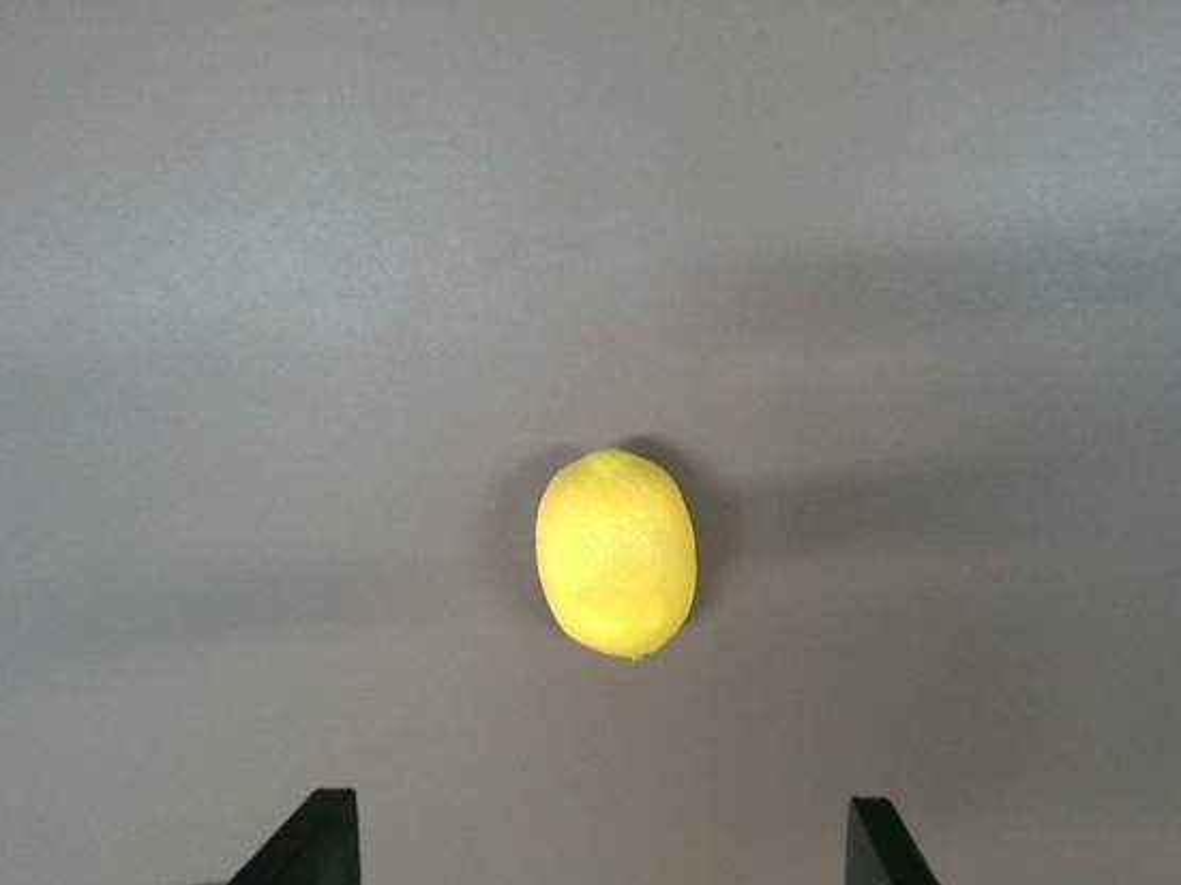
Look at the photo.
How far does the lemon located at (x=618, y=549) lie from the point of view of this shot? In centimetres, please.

30.5

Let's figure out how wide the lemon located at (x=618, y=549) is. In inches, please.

2.5

